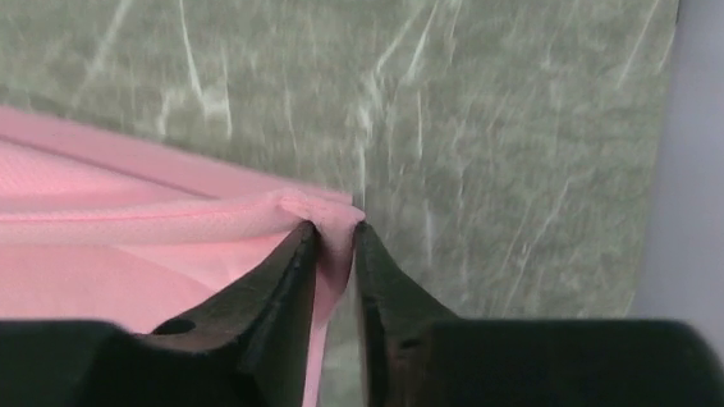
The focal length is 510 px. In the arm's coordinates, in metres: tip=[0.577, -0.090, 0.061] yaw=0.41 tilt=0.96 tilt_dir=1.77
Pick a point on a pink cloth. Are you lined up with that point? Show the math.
Pink cloth: at (64, 219)
Spot straight below the gripper: (327, 233)
Gap right in the picture ≈ -0.079 m
Gap up in the picture ≈ 0.004 m
Picture right, in the arm's axes = (cos(yaw), sin(yaw)) = (cos(0.41), sin(0.41)) = (0.917, 0.399)
Picture up, in the arm's axes = (-sin(yaw), cos(yaw)) = (-0.399, 0.917)
Move = gap right × picture right + gap up × picture up = -0.079 × (0.917, 0.399) + 0.004 × (-0.399, 0.917) = (-0.074, -0.028) m
New position = tip + move = (0.577, -0.090) + (-0.074, -0.028) = (0.503, -0.118) m
Length of the move = √((-0.074)² + (-0.028)²) = 0.079 m
Lined up (within 0.02 m)? 0.079 ≥ 0.02, so no
